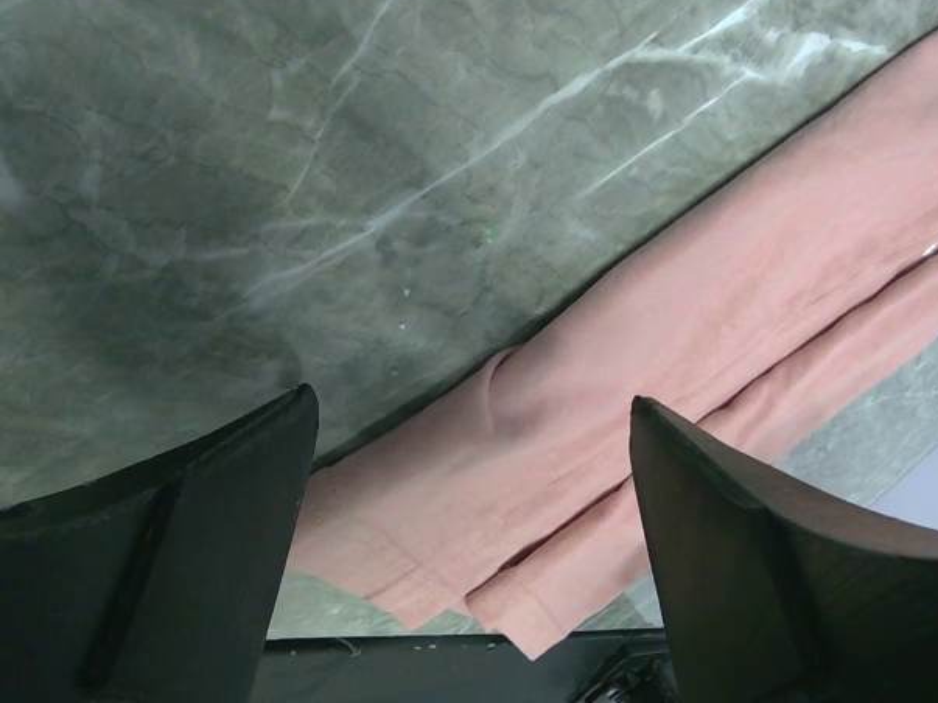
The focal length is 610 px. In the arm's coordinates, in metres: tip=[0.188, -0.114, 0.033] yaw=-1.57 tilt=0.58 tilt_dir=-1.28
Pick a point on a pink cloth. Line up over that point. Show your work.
Pink cloth: at (794, 290)
Going straight down, the gripper lands at: (421, 341)
Offset right in the picture ~ 0.158 m
Offset up in the picture ~ -0.037 m (measured parallel to the ground, though from here the point appears above the landing spot)
Picture right, in the arm's axes = (cos(yaw), sin(yaw)) = (cos(-1.57), sin(-1.57)) = (0.001, -1.000)
Picture up, in the arm's axes = (-sin(yaw), cos(yaw)) = (1.000, 0.001)
Move = offset right * picture right + offset up * picture up = 0.158 * (0.001, -1.000) + (-0.037) * (1.000, 0.001) = (-0.037, -0.158) m
New position = tip + move = (0.188, -0.114) + (-0.037, -0.158) = (0.151, -0.272) m
Distance to move = sqrt((-0.037)**2 + (-0.158)**2) = 0.162 m
Lined up to begin with (within 0.02 m)? 0.162 >= 0.02, so no
